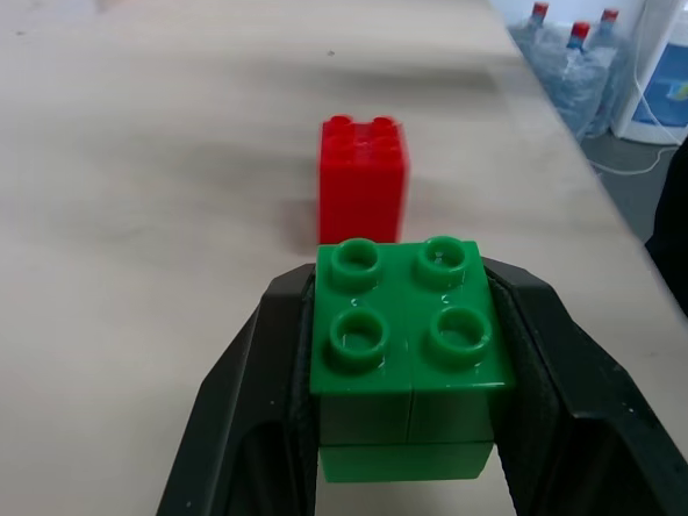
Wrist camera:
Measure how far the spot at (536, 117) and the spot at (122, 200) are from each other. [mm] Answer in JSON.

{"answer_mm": 235}

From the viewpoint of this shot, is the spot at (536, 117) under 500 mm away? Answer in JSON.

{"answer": true}

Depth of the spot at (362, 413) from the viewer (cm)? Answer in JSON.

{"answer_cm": 7.1}

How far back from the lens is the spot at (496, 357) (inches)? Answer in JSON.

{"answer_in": 2.8}

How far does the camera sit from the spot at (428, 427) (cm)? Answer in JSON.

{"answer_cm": 7.5}

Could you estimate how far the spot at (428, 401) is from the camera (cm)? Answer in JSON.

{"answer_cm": 6.9}

